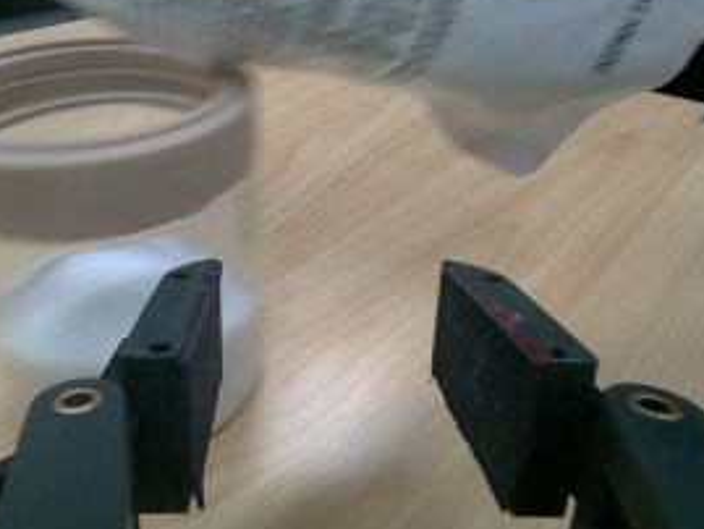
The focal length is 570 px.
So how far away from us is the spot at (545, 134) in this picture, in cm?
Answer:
14.3 cm
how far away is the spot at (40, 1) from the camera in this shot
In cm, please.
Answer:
146.1 cm
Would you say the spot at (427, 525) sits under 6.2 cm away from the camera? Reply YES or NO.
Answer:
NO
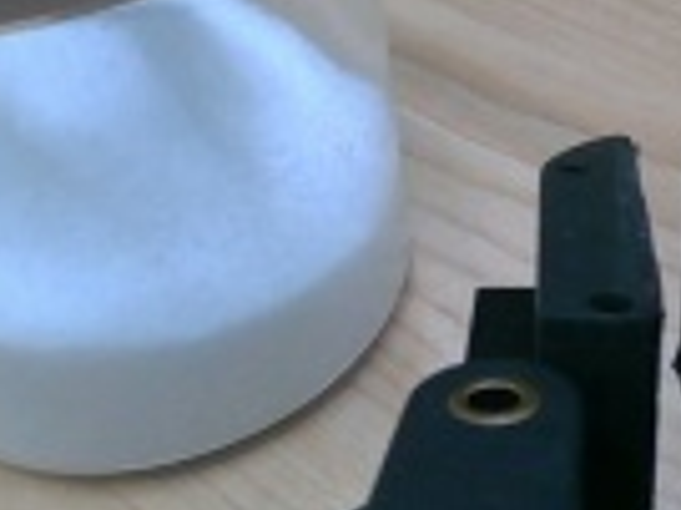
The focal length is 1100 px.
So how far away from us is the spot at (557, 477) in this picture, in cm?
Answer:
6.3 cm
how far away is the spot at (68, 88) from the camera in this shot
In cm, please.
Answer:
11.4 cm
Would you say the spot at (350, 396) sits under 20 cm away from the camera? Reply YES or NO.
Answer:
YES
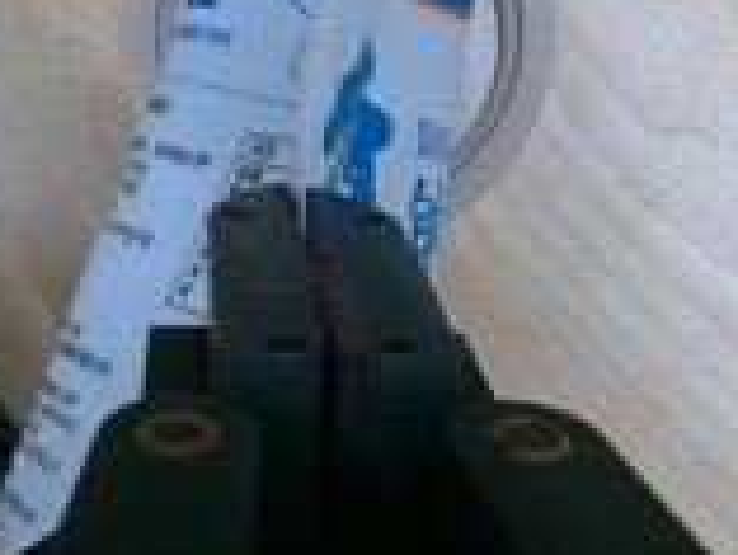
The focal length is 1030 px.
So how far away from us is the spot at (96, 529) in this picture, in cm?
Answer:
6.2 cm
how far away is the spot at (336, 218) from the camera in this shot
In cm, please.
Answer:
11.5 cm
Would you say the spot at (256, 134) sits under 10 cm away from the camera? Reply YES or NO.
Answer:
NO
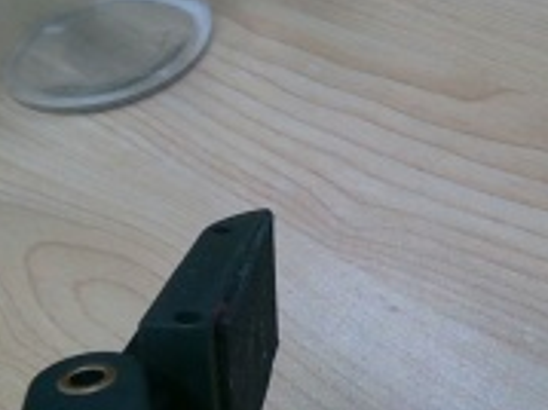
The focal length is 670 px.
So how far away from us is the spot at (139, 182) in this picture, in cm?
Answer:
20.2 cm
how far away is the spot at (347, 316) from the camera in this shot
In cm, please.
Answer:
15.6 cm
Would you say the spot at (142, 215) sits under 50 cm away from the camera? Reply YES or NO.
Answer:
YES
